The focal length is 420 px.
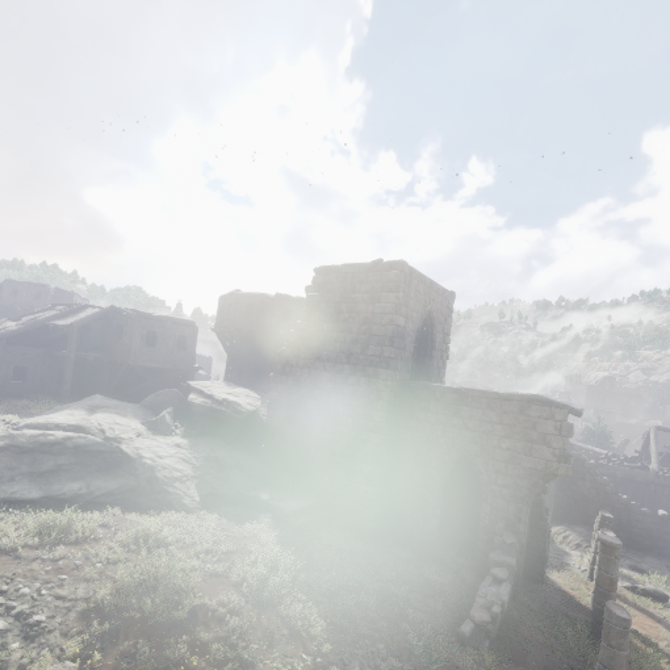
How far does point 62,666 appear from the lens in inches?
245

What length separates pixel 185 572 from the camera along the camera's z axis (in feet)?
29.4

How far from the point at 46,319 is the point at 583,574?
1221 inches

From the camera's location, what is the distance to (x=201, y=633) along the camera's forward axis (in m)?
7.69

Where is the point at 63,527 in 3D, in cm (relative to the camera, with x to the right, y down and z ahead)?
(-718, 511, 1031)

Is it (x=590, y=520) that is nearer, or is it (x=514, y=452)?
(x=514, y=452)

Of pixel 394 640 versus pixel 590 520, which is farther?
pixel 590 520

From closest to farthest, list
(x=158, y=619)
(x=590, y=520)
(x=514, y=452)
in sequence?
1. (x=158, y=619)
2. (x=514, y=452)
3. (x=590, y=520)

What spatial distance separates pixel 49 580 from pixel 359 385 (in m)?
11.5

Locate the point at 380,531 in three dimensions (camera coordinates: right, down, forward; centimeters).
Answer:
(176, 783, 1625)

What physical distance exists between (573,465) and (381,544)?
17902 millimetres

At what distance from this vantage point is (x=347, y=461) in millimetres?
16473

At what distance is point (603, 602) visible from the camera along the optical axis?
1246 cm

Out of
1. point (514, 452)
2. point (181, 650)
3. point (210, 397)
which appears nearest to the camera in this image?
point (181, 650)

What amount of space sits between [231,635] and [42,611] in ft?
11.9

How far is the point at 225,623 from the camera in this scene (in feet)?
27.1

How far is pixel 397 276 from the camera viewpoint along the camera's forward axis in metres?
16.4

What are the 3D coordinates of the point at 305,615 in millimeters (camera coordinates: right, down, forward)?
(-698, 6555, 9300)

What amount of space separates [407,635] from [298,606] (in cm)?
279

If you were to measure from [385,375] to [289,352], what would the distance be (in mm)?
4913

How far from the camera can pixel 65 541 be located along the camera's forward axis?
9723mm

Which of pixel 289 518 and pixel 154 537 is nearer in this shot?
pixel 154 537

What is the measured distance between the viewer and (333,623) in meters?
9.59
